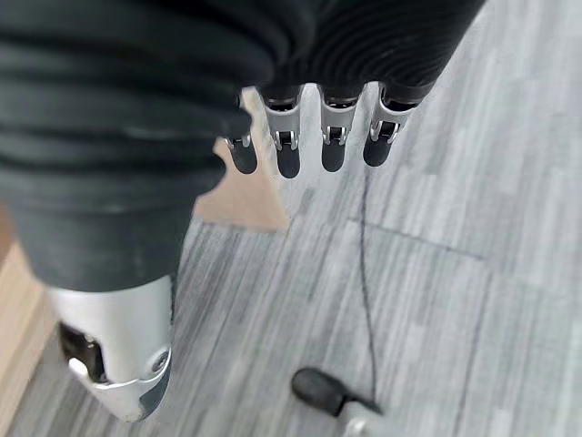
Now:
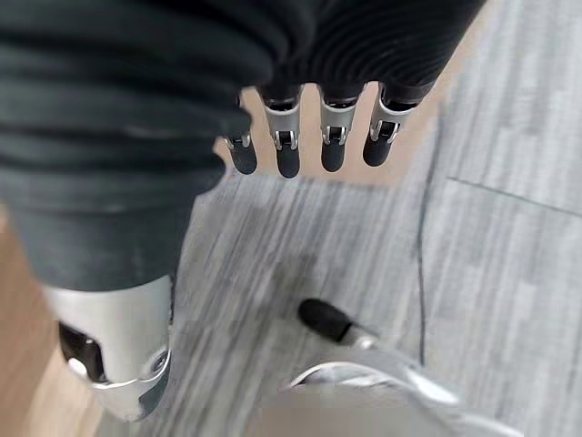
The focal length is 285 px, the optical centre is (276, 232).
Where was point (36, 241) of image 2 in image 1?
on the gripper
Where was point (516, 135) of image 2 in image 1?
[416, 174]
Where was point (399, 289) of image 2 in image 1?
[297, 332]
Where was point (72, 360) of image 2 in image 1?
on the gripper
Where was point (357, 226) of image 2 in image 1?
[260, 266]
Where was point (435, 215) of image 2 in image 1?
[334, 255]
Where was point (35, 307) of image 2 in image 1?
out of view
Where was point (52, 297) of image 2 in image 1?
on the gripper
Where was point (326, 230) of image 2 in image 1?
[228, 271]
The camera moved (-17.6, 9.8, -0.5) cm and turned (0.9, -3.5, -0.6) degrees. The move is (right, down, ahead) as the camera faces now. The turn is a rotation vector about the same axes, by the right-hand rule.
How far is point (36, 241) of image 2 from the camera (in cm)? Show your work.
In image 1: it moves with the camera, so can't triangulate
Depth by eye ≈ 4.9 cm
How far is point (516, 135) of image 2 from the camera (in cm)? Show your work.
In image 1: (416, 174)
Lens distortion: small
Without the rotation = (416, 174) rotated by (-0.9, 3.5, 0.6) degrees = (438, 178)
Parallax in x = 438 - 516 = -78 px
Pixels from centre = 438 - 276 = 162 px
Depth = (focal length · move right - pixels from centre · move ahead) / parallax = (285 · (-17.6) - 162 · (-0.5)) / (-78) = (-5016 - (-81)) / (-78) = -4935 / (-78) = 63.3 cm
